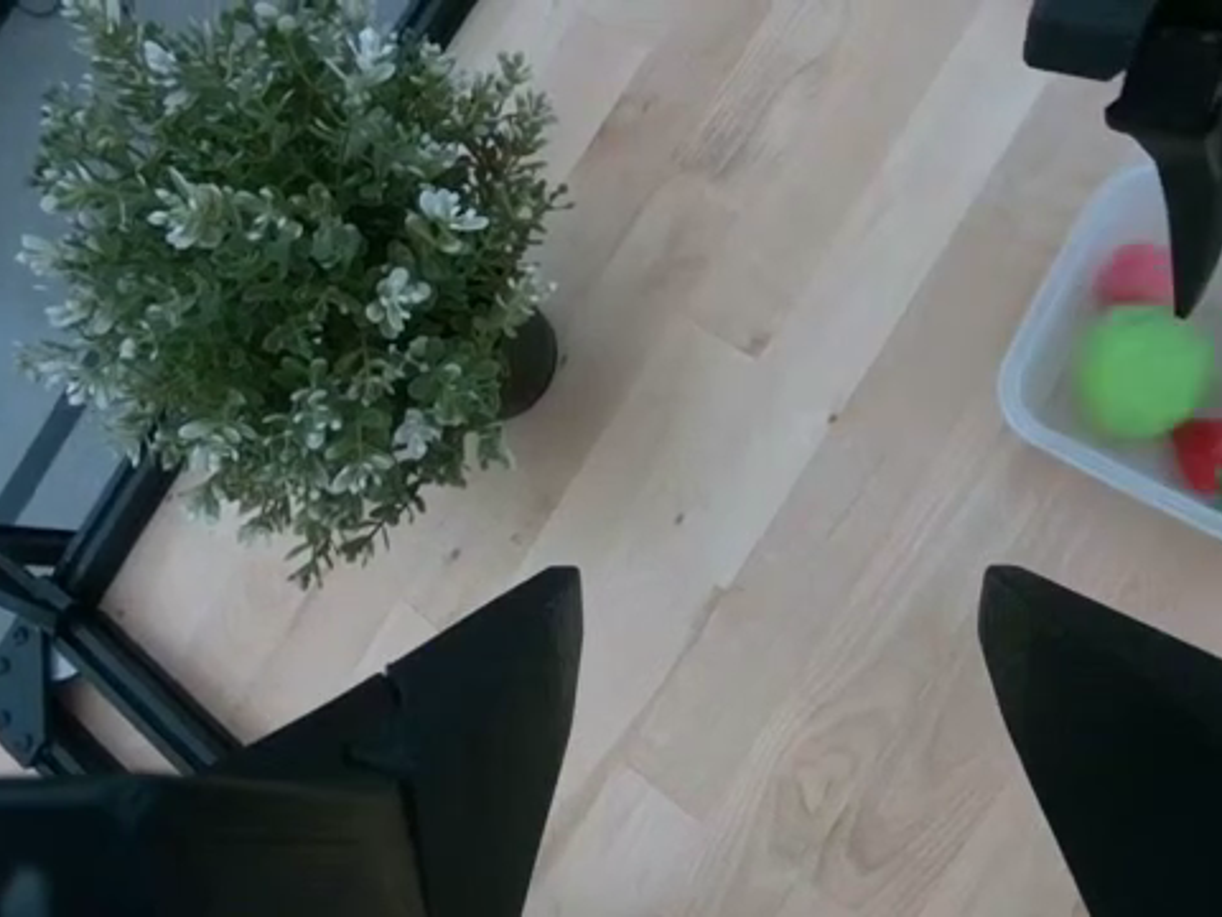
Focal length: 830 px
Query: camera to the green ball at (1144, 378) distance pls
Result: About 12.2 inches.
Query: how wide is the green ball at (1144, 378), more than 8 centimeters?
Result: Nope.
